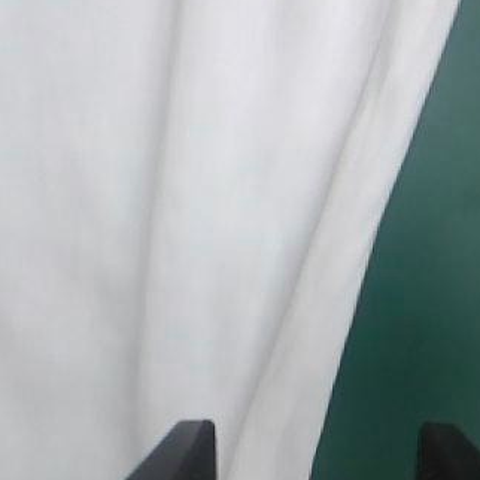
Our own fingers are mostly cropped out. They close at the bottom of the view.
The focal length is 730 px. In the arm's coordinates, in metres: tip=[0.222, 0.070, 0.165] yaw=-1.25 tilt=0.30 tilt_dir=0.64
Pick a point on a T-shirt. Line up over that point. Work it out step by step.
T-shirt: at (55, 227)
Spot straight below the gripper: (341, 368)
Error right in the picture ≈ -0.081 m
Error up in the picture ≈ 0.039 m
Picture right, in the arm's axes = (cos(yaw), sin(yaw)) = (cos(-1.25), sin(-1.25)) = (0.315, -0.949)
Picture up, in the arm's axes = (-sin(yaw), cos(yaw)) = (0.949, 0.315)
Move = error right * picture right + error up * picture up = -0.081 * (0.315, -0.949) + 0.039 * (0.949, 0.315) = (0.011, 0.089) m
New position = tip + move = (0.222, 0.070) + (0.011, 0.089) = (0.233, 0.159) m
Distance to move = sqrt(0.011^2 + 0.089^2) = 0.090 m
Lined up already (within 0.02 m)? 0.090 >= 0.02, so no
